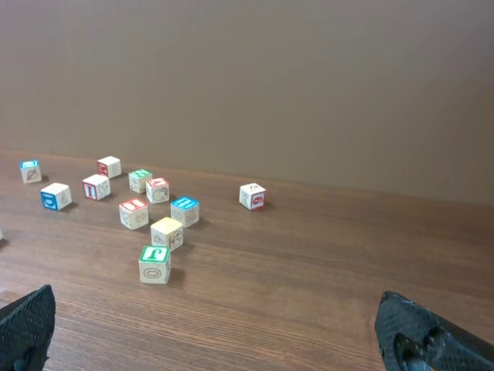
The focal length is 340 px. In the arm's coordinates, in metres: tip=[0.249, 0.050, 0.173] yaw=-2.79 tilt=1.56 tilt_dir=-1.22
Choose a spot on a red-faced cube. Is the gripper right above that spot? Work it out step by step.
Red-faced cube: at (252, 192)
Going straight down, the gripper lands: below the image
Gap right in the image ≈ 0.060 m
Gap up in the image ≈ 0.392 m
Image right, in the arm's axes = (cos(yaw), sin(yaw)) = (cos(-2.79), sin(-2.79)) = (-0.939, -0.344)
Image up, in the arm's axes = (-sin(yaw), cos(yaw)) = (0.344, -0.939)
Move = gap right · image right + gap up · image up = 0.060 · (-0.939, -0.344) + 0.392 · (0.344, -0.939) = (0.079, -0.389) m
Target = tip + move = (0.249, 0.050) + (0.079, -0.389) = (0.328, -0.339) m
Distance to move = √(0.079² + (-0.389)²) = 0.397 m
Lined up (within 0.02 m)? 0.397 ≥ 0.02, so no
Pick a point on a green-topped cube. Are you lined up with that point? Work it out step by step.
Green-topped cube: at (155, 254)
Going straight down, the gripper lands: below the image
Gap right in the image ≈ -0.062 m
Gap up in the image ≈ 0.227 m
Image right, in the arm's axes = (cos(yaw), sin(yaw)) = (cos(-2.79), sin(-2.79)) = (-0.939, -0.344)
Image up, in the arm's axes = (-sin(yaw), cos(yaw)) = (0.344, -0.939)
Move = gap right · image right + gap up · image up = -0.062 · (-0.939, -0.344) + 0.227 · (0.344, -0.939) = (0.136, -0.192) m
Target = tip + move = (0.249, 0.050) + (0.136, -0.192) = (0.385, -0.142) m
Distance to move = √(0.136² + (-0.192)²) = 0.235 m
Lined up (within 0.02 m)? 0.235 ≥ 0.02, so no
